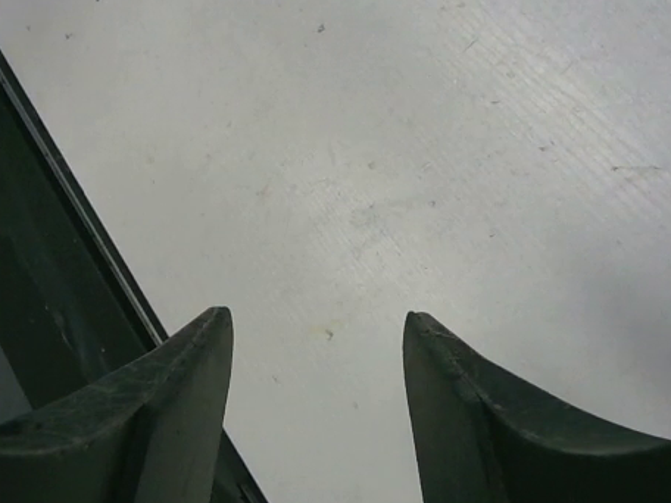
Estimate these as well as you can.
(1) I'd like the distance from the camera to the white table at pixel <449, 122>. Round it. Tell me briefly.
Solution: I'd estimate 33 cm.
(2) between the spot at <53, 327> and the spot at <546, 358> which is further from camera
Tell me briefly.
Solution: That would be the spot at <53, 327>.
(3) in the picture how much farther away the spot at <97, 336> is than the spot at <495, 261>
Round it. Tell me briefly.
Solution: by 13 cm
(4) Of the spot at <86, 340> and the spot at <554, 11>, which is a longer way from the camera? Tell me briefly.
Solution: My answer is the spot at <86, 340>.
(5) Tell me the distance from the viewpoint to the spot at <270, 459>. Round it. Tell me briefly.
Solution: Maybe 38 cm.
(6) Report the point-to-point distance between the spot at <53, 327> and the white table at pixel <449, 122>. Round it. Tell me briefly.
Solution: About 35 cm, straight-line.
